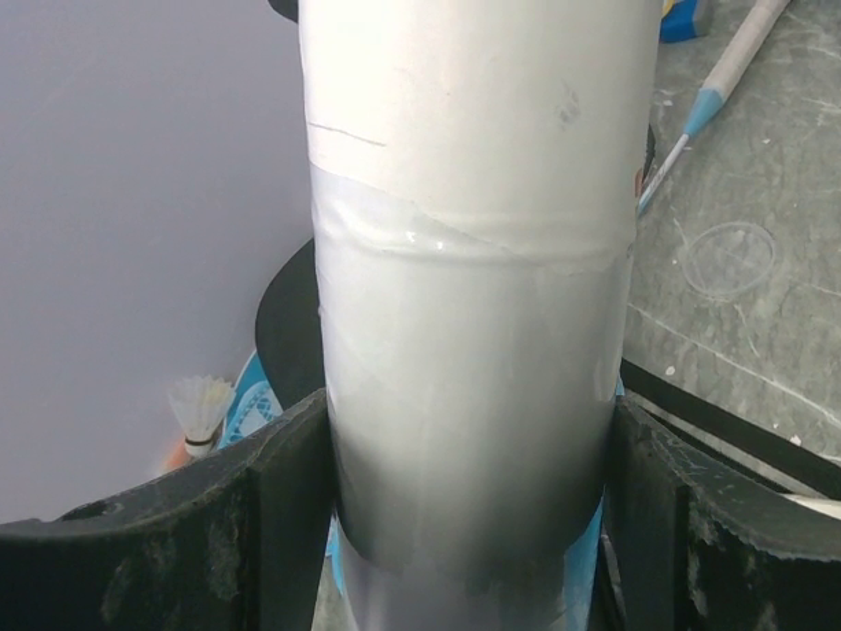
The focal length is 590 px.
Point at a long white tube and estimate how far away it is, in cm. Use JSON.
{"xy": [475, 96], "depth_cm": 8.5}
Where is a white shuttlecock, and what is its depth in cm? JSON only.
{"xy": [200, 397], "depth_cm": 64.5}
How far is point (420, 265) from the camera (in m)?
0.095
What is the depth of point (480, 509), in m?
0.111
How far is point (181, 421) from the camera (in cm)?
63.3
